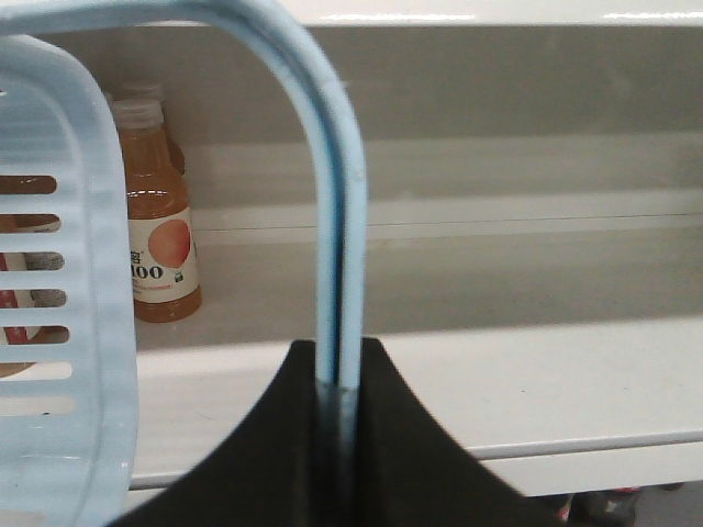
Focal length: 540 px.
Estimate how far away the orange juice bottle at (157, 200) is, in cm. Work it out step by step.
Real size ≈ 20.8 cm
Edges: (146, 99), (170, 321)
Apparent size = √((170 - 146)² + (321 - 99)²) = 223 px
Distance from the camera = focal length · real size / apparent size = 540 · 20.8 / 223 = 50.4 cm
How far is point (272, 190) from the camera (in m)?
0.62
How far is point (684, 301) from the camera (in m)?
0.55
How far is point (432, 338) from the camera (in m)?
0.48
